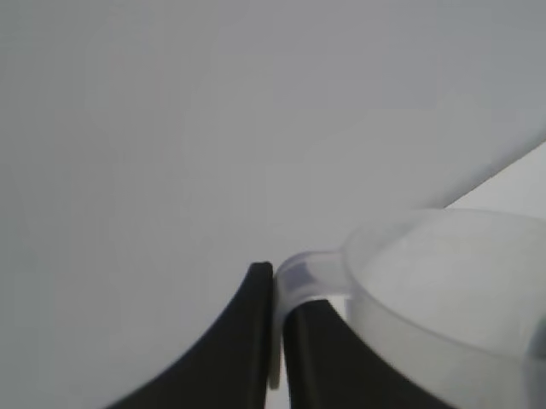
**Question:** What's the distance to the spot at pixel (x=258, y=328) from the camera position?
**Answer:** About 8.6 cm.

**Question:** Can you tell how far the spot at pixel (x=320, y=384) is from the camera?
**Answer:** About 6.7 cm.

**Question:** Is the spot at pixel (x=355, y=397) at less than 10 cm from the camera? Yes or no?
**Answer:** Yes.

